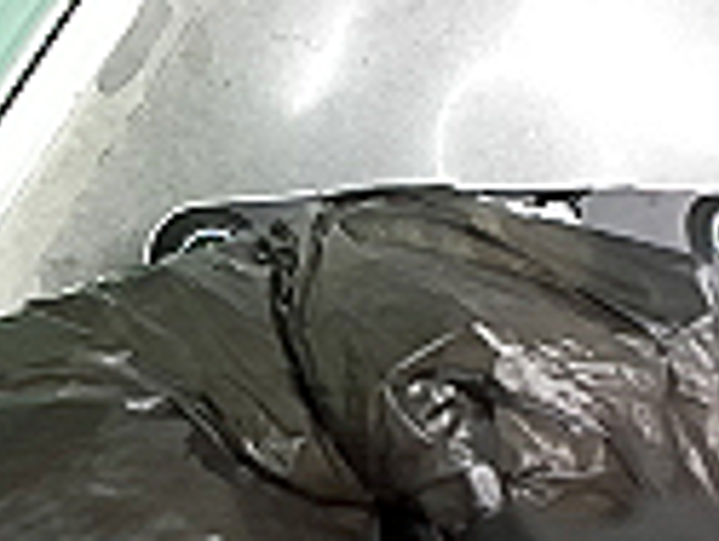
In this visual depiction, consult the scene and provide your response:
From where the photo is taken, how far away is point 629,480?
0.416 ft

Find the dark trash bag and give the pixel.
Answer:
(532, 319)

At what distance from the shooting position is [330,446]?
4.69 inches

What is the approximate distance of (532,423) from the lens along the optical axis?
4.69 inches

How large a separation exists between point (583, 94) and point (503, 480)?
3.122 feet

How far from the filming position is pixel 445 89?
0.85 meters

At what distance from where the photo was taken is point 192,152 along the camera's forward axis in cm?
72.3

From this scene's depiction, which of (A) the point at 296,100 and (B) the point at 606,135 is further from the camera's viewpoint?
(B) the point at 606,135

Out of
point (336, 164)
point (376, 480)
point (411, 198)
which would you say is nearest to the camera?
point (376, 480)

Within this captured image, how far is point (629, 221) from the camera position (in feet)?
1.85

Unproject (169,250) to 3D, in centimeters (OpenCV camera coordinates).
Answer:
(-16.3, -1.7, 44.2)

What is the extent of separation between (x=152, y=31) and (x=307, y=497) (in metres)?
0.78

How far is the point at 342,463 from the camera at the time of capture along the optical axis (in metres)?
0.12

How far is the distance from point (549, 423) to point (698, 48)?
114.2cm

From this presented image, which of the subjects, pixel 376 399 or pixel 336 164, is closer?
pixel 376 399

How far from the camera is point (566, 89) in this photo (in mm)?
915

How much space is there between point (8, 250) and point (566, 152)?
2.807ft

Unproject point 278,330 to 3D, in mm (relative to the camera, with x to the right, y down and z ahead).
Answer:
(-21, 16, 137)
